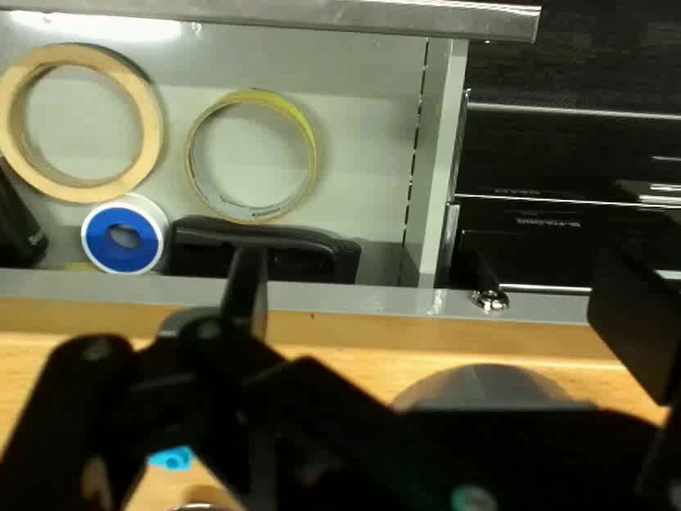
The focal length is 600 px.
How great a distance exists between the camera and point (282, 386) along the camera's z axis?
0.091m

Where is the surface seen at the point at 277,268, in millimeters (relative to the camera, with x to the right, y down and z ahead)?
(-42, 8, 397)

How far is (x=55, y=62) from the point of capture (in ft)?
1.163

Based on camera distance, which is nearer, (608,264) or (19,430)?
(19,430)

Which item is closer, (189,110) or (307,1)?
(307,1)

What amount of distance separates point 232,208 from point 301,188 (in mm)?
48

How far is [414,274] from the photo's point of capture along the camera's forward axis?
1.247ft

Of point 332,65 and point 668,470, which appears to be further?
point 332,65

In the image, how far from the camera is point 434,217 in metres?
0.362

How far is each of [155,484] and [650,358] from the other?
27.0 cm

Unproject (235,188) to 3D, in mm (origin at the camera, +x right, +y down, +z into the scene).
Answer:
(-69, -44, 393)

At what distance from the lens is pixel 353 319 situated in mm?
325

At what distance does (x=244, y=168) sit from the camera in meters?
0.387

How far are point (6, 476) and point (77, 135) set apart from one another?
1.118 feet

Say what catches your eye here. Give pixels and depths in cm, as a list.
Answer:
- drawer (363, 151): 38.3 cm

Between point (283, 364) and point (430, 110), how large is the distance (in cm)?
29.3

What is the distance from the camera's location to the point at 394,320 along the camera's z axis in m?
0.328

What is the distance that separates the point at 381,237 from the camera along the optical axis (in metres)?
0.406
